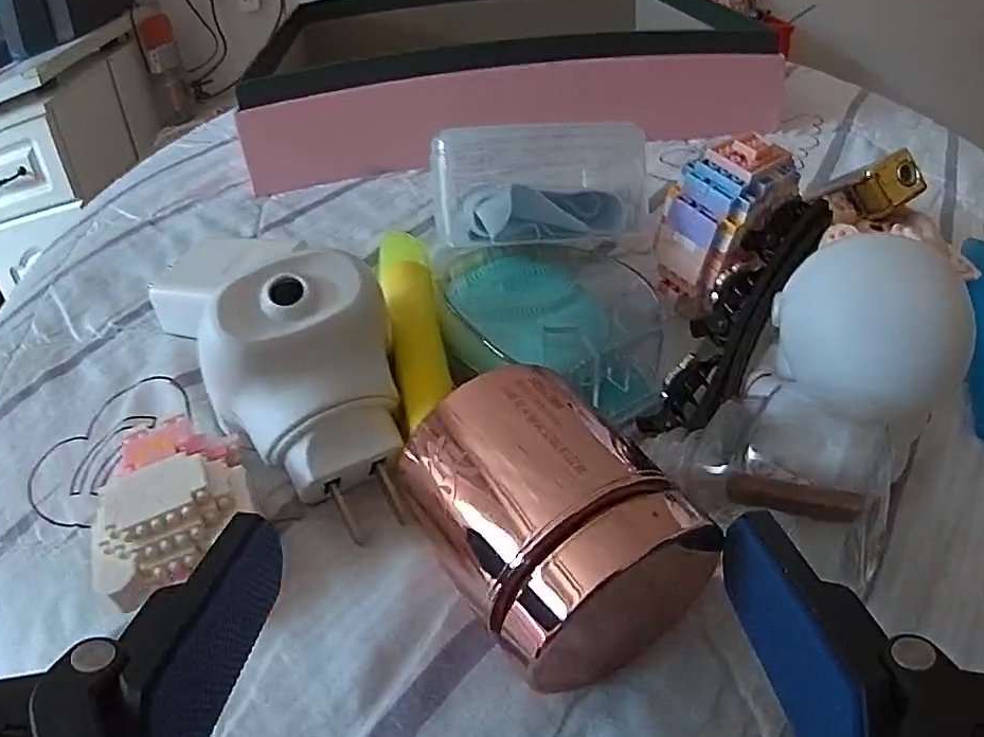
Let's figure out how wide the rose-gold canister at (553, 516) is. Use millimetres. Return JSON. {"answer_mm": 40}
